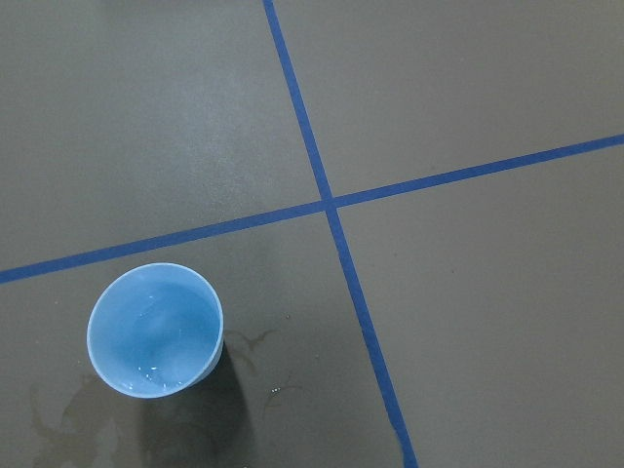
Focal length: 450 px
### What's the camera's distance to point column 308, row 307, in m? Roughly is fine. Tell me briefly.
The distance between the lens and point column 308, row 307 is 0.35 metres.

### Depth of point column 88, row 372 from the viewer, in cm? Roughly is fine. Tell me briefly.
The distance from the camera to point column 88, row 372 is 32 centimetres.

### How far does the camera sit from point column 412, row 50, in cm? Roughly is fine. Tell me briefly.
Seen from the camera, point column 412, row 50 lies at a depth of 45 centimetres.

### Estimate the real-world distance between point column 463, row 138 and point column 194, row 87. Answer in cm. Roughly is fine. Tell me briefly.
A string stretched from point column 463, row 138 to point column 194, row 87 would measure 25 centimetres.

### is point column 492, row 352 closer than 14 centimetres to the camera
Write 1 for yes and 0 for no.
0

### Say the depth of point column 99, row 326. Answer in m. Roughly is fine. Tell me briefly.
Measured from the camera, point column 99, row 326 is 0.26 metres away.

